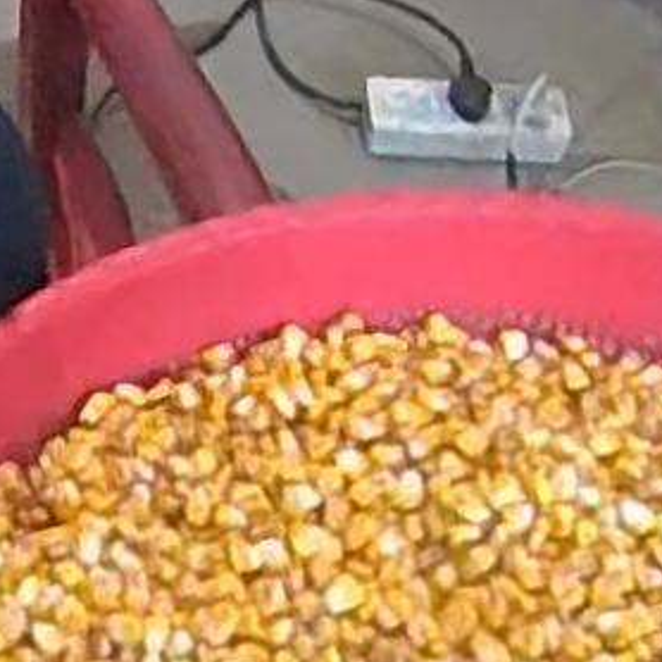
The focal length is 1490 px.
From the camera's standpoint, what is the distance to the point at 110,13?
65.6 cm

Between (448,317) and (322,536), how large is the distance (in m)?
0.106

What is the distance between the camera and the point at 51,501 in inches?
17.97

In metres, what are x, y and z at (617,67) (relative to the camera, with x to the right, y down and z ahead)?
(0.238, -0.220, 1.259)

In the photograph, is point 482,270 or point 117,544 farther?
point 482,270

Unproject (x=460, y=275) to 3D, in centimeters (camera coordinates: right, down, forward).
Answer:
(4.4, -2.0, 52.3)

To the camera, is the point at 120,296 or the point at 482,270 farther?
the point at 482,270

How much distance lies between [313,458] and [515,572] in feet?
0.230

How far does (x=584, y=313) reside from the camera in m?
0.536

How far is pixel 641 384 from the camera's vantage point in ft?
1.746

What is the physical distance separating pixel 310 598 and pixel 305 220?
0.413 feet

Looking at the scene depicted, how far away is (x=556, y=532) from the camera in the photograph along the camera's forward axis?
476mm

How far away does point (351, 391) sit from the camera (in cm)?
50.5

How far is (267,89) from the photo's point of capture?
1139 mm

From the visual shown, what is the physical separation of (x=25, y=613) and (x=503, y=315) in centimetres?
20.1

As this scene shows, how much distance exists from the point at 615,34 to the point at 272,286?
33.15 inches

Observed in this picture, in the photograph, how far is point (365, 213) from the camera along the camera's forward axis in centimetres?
50.6

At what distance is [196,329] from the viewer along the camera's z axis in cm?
49.7

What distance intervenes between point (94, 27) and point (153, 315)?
0.228 metres

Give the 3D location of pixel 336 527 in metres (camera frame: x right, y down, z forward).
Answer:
(0.001, 0.060, 0.469)
